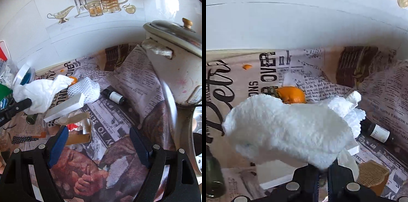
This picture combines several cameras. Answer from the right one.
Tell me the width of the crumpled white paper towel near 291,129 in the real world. Roughly 3.9 centimeters
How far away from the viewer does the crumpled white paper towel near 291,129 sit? Roughly 9.6 centimeters
